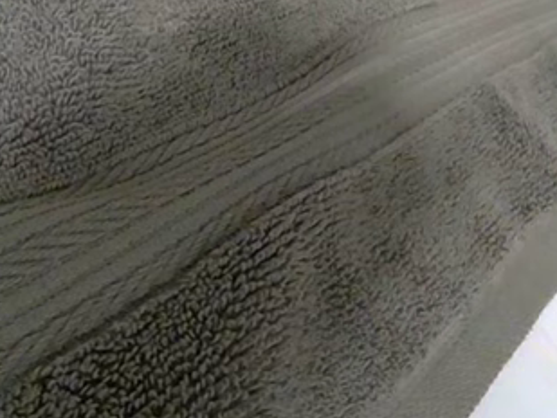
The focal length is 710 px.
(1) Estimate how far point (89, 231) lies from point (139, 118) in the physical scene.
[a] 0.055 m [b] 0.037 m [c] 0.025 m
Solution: [b]
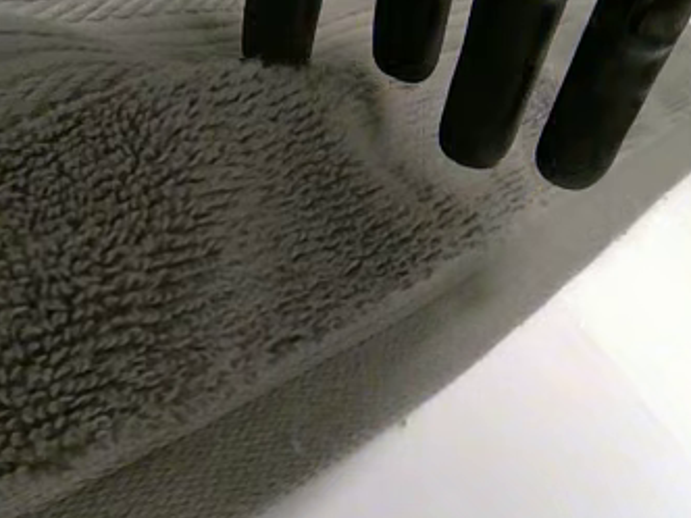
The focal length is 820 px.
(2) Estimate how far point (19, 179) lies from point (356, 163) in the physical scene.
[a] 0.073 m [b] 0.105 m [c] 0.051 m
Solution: [a]
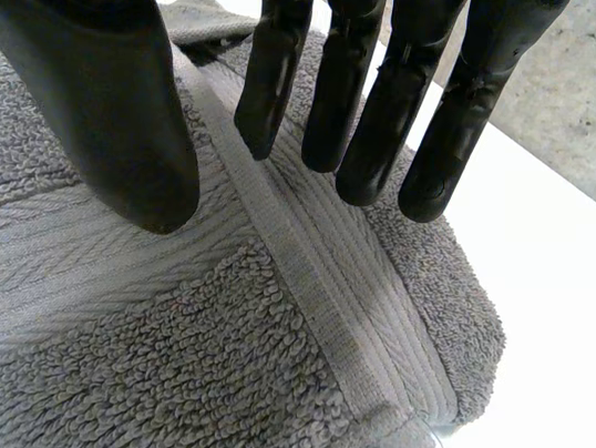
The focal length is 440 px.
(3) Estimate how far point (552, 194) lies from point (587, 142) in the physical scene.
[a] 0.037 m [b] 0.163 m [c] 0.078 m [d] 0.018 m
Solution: [b]
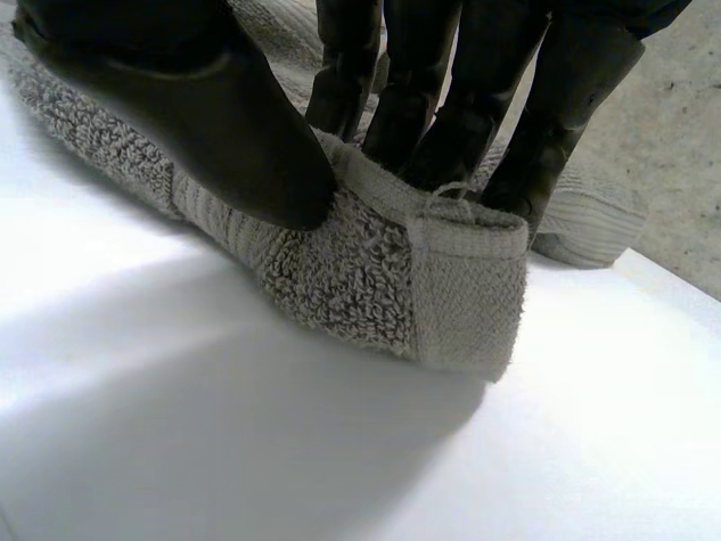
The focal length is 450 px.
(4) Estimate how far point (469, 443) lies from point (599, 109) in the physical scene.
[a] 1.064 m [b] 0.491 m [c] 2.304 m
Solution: [b]
